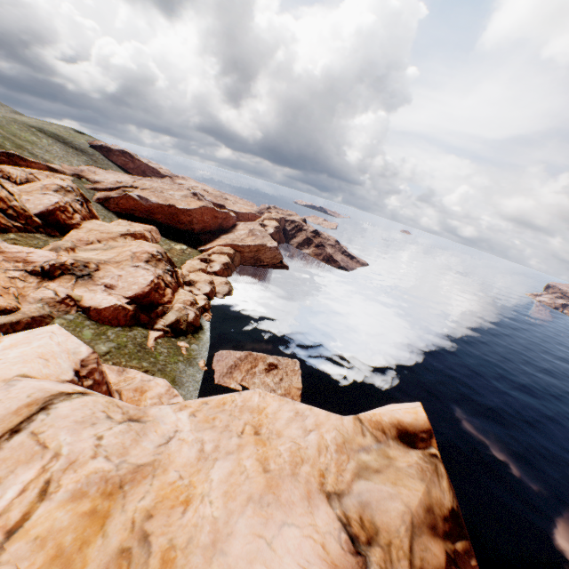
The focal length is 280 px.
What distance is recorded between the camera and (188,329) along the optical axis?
44438mm

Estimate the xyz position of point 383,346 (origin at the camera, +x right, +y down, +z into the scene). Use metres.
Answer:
(21.43, 13.36, 61.50)

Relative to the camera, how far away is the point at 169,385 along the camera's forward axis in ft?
96.4

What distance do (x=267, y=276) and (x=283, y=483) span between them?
233ft

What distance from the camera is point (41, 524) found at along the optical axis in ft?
18.9

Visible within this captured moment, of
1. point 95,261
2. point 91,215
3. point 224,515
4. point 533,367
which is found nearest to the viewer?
point 224,515

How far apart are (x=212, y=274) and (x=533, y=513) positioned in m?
64.7

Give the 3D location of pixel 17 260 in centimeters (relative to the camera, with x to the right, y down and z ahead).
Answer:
(-3504, -309, 3731)

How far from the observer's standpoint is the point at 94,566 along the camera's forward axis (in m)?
5.45

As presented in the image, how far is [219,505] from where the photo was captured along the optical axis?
776cm

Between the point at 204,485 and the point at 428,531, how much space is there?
25.6 ft

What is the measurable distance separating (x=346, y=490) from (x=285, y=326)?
47851 mm

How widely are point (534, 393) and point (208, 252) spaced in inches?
3142

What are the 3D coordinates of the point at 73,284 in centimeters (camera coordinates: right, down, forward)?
(-2911, 6, 3922)

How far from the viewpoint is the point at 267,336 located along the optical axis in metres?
52.1

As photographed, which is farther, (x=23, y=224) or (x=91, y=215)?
(x=91, y=215)

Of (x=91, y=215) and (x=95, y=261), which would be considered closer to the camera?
(x=95, y=261)

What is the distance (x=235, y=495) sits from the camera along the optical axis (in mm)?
8195

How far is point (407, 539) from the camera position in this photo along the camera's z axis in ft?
29.3

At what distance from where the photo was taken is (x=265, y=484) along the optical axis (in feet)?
28.5

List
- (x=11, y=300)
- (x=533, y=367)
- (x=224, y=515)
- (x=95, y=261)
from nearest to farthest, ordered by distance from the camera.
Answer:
(x=224, y=515) < (x=11, y=300) < (x=95, y=261) < (x=533, y=367)

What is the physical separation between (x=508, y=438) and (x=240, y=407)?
177 ft

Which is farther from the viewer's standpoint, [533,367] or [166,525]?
[533,367]
